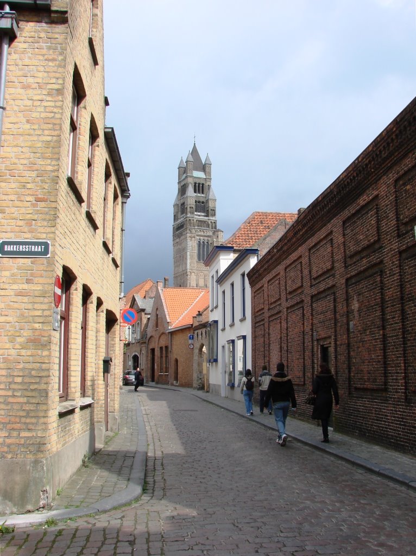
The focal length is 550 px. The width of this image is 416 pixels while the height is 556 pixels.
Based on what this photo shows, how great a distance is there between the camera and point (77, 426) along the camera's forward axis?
8375 millimetres

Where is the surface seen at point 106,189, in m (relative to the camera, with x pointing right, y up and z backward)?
(-2.36, 2.05, -12.88)

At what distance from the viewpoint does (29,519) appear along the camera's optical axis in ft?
18.9

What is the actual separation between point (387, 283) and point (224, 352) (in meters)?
19.7

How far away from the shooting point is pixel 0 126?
5.43 metres

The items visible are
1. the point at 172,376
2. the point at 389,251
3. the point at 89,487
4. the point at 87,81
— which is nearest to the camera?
the point at 89,487

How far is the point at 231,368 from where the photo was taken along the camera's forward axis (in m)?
27.9

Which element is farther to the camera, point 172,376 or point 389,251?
point 172,376

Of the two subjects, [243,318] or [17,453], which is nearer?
[17,453]

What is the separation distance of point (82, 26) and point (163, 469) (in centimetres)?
723

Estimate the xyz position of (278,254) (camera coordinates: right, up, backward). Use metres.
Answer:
(2.47, 0.80, -19.33)

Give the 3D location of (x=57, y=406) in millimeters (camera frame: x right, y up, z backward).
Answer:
(-1885, -1619, -6961)

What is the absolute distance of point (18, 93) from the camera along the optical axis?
6934 mm

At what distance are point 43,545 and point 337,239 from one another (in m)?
10.4

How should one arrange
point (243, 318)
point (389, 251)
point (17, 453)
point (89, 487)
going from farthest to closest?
point (243, 318)
point (389, 251)
point (89, 487)
point (17, 453)

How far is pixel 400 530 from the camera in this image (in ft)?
18.2

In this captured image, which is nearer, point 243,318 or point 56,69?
point 56,69

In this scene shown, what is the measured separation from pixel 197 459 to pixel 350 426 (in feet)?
13.4

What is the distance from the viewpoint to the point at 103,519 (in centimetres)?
603

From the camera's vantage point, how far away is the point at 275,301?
2027 cm

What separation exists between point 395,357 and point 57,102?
7380 millimetres

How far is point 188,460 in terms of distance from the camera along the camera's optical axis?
33.0ft

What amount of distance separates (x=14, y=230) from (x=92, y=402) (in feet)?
12.8
